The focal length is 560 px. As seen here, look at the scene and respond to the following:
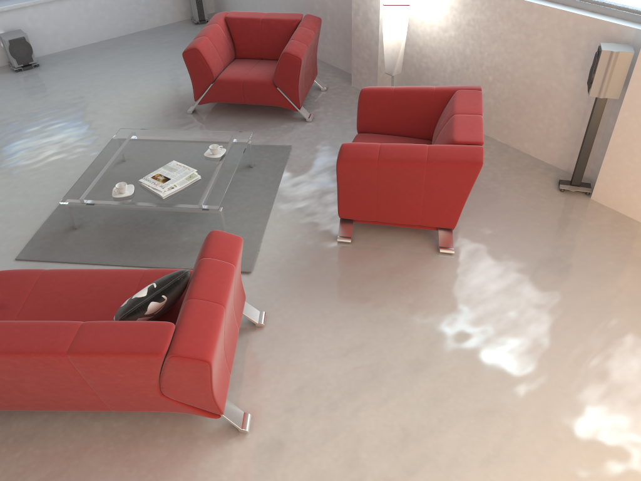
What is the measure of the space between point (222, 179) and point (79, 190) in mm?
1037

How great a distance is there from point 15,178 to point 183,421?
3.05m

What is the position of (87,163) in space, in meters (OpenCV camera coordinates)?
(-2.06, -0.68, 4.91)

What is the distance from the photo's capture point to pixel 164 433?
2.81 metres

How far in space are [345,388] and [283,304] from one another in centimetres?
73

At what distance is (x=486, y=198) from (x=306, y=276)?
1.60 m

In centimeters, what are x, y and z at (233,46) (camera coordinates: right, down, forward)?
(-90, -199, 569)

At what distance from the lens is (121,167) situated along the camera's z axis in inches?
168

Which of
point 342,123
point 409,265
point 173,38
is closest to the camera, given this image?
point 409,265

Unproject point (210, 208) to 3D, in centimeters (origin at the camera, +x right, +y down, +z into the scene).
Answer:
(-75, -22, 381)

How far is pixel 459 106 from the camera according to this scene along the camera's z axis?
390cm

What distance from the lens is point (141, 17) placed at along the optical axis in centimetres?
751

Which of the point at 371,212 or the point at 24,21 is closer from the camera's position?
the point at 371,212

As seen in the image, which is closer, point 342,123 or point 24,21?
point 342,123

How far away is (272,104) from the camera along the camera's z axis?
17.4ft

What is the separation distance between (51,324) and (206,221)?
6.06 ft

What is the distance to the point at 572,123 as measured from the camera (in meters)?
4.33

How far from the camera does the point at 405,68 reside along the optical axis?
217 inches

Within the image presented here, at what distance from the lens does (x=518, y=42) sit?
4406mm

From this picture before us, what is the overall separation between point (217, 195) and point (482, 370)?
2114 millimetres

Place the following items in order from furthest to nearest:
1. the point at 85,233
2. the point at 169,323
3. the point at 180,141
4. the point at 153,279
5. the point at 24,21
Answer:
the point at 24,21
the point at 180,141
the point at 85,233
the point at 153,279
the point at 169,323

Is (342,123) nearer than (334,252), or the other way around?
(334,252)

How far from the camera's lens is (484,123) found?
5.02 metres
